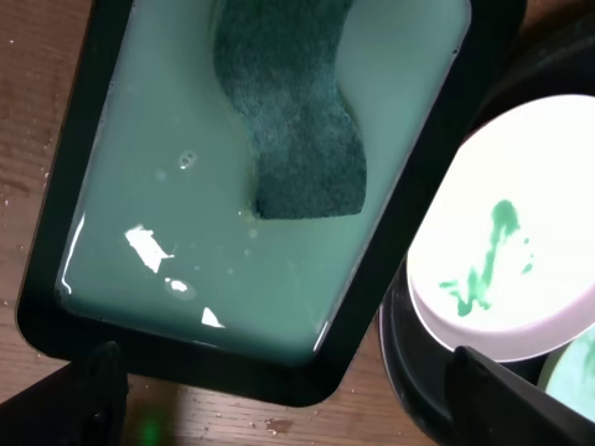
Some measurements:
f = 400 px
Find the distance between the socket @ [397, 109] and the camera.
Not in frame
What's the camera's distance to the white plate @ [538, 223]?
~0.280 metres
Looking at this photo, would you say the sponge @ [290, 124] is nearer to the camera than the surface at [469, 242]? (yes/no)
Yes
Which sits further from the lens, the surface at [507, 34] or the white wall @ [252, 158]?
Not in frame
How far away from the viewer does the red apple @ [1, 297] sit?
No red apple in this image
